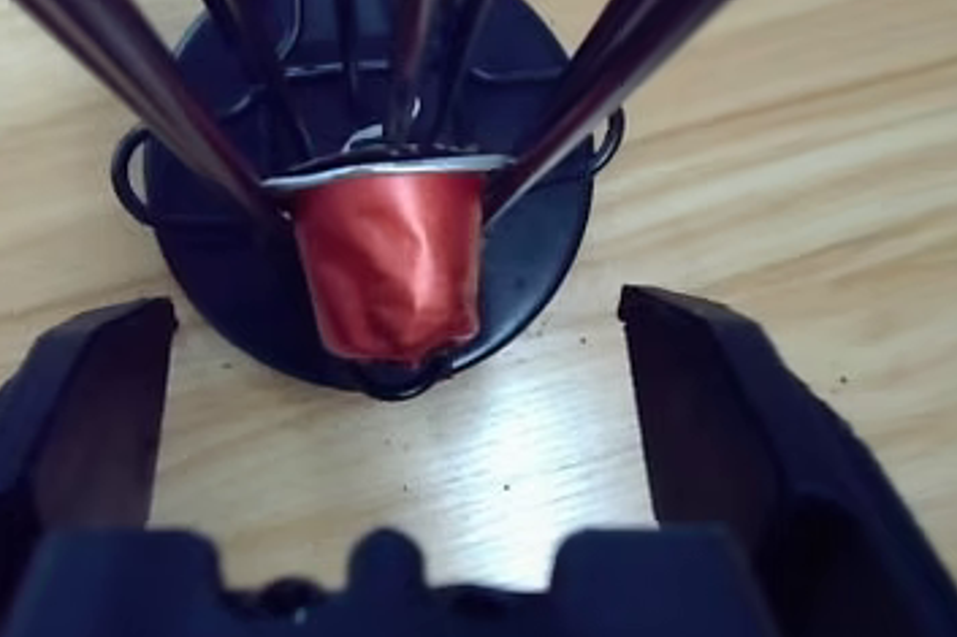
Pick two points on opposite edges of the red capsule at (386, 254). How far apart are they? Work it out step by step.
True size: about 2.7 cm
Endpoints: (386, 161), (386, 364)
Apparent size = 364 - 161 = 203 px
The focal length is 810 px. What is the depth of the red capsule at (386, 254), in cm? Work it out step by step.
Distance = focal length * true size / apparent size = 810 * 2.7 / 203 = 10.8 cm
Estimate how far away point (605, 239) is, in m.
0.205
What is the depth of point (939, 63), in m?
0.206
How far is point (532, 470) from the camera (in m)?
0.206
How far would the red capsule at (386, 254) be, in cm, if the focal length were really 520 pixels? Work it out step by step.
Distance = focal length * true size / apparent size = 520 * 2.7 / 203 = 6.9 cm
